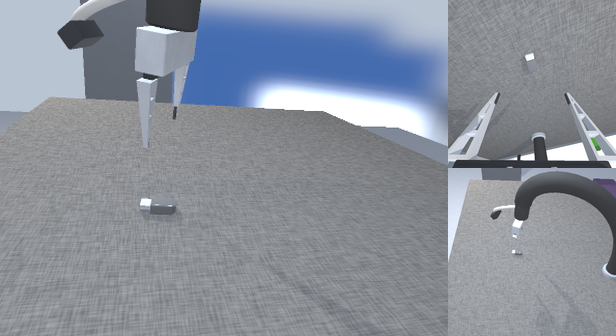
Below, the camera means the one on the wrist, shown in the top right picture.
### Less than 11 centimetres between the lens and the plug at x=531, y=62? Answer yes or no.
no

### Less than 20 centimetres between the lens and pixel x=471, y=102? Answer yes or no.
no

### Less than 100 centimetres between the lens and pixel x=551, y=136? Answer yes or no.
yes

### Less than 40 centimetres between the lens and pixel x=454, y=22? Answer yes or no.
yes

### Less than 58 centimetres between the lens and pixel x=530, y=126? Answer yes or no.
yes

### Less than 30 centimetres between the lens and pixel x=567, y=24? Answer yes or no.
yes

